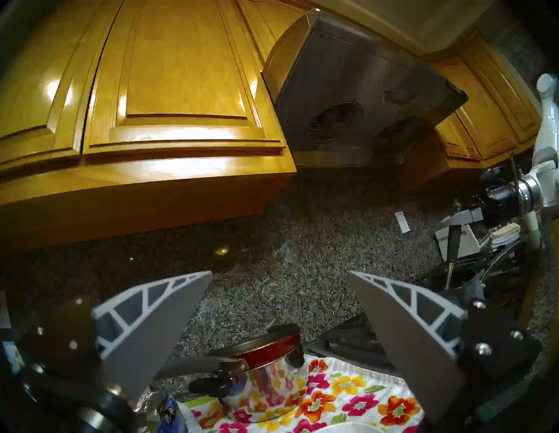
Q1. Could you estimate how far the surface at (x=248, y=175) is from the camera? Answer in mm.
A1. 461 millimeters

Q2. Of the two, the surface at (x=270, y=104) and the surface at (x=306, y=209), which is closest to the camera?
A2. the surface at (x=270, y=104)

Q3. What is the depth value of the surface at (x=224, y=403)? Answer in mm.
A3. 333 millimeters

